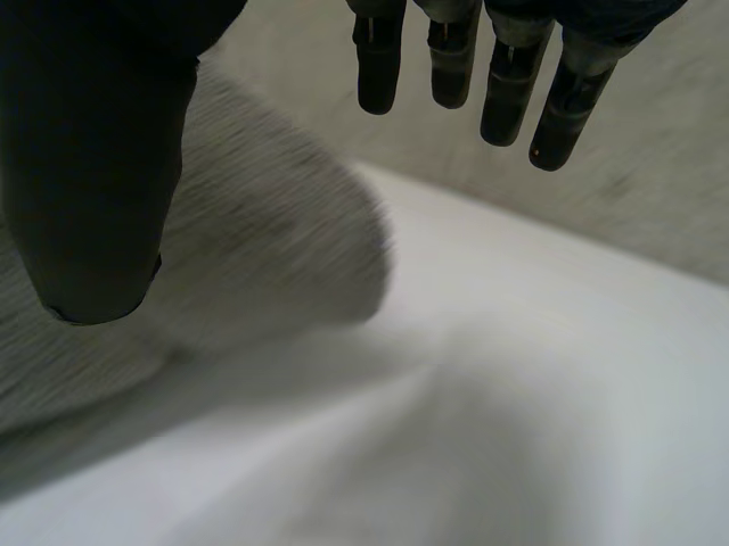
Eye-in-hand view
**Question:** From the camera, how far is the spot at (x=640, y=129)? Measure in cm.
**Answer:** approx. 49.7 centimeters

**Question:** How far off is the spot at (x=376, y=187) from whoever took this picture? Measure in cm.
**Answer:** approx. 60.3 centimeters

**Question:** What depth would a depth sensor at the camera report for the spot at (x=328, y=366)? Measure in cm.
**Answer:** approx. 24.0 centimeters

